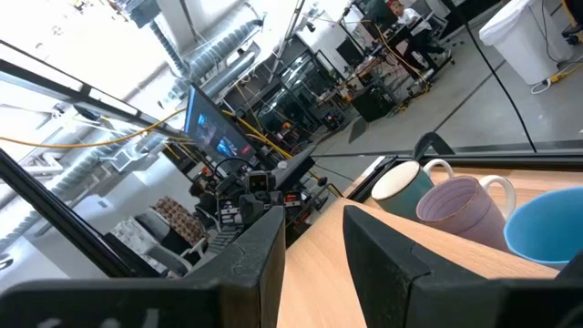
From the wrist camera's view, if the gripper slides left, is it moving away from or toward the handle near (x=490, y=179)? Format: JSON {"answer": "away from"}
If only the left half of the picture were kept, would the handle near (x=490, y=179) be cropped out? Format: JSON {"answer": "yes"}
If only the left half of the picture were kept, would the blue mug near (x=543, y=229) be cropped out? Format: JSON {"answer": "yes"}
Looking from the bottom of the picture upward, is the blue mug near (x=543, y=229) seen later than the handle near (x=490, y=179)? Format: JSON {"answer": "no"}
